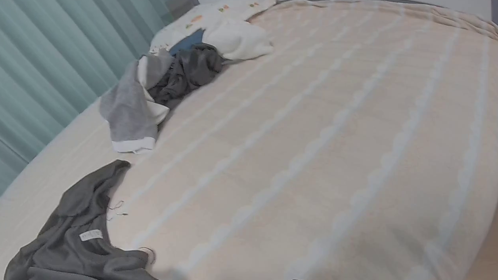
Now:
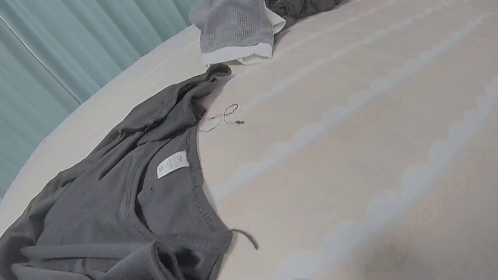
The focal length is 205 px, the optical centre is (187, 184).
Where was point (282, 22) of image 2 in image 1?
[164, 110]
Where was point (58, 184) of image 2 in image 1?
[22, 256]
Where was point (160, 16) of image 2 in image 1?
[92, 71]
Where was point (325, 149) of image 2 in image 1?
[159, 236]
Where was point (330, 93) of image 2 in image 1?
[174, 189]
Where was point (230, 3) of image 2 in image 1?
[123, 106]
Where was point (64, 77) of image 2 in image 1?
[8, 138]
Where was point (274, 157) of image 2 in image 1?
[136, 241]
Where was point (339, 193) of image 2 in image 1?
[160, 264]
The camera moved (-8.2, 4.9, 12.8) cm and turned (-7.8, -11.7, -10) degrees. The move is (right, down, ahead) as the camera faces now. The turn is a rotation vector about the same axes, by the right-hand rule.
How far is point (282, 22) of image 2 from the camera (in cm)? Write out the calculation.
Match in image 1: (164, 110)
Lens distortion: too large to triangulate
Depth by eye ≈ 25.4 cm
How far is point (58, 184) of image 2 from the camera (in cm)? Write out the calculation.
Match in image 1: (22, 256)
Lens distortion: too large to triangulate
Depth by eye ≈ 30.4 cm
